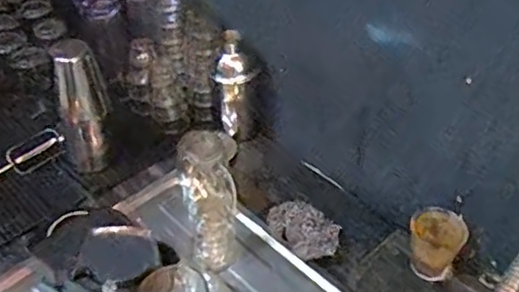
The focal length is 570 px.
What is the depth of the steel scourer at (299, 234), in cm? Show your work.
Edges: (270, 207), (333, 255)
Actual span ~ 10.9 cm
Span in the image = sqrt((333 - 270)**2 + (255 - 207)**2) = 79 px
Distance = focal length * actual span / span in the image = 570 * 10.9 / 79 = 78.6 cm
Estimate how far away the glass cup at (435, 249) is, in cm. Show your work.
Edges: (439, 207), (439, 281)
Actual span ~ 10.0 cm
Span in the image = 281 - 207 = 74 px
Distance = focal length * actual span / span in the image = 570 * 10.0 / 74 = 77.0 cm
